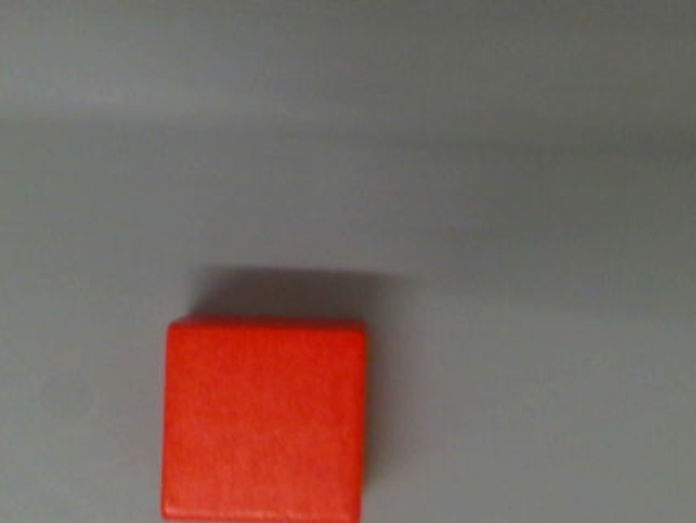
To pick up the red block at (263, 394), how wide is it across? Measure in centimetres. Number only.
4.5

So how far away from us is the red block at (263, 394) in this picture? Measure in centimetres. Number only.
22.5

